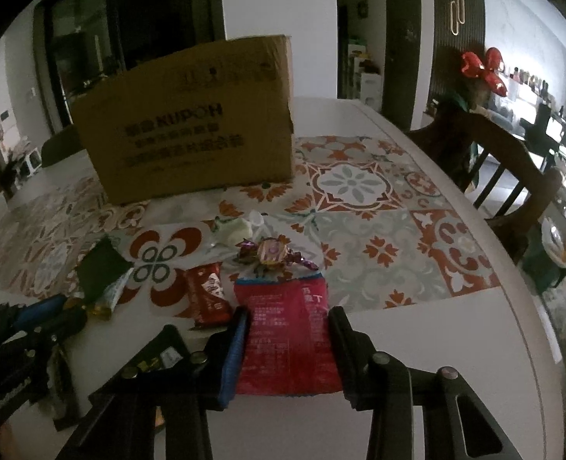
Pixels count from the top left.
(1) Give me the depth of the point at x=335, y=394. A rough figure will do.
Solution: 4 in
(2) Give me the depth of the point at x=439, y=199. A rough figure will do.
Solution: 9 in
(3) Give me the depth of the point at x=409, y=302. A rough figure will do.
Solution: 5 in
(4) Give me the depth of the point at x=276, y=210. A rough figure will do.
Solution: 8 in
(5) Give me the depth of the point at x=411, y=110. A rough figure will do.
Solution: 85 in
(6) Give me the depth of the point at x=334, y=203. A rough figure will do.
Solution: 9 in
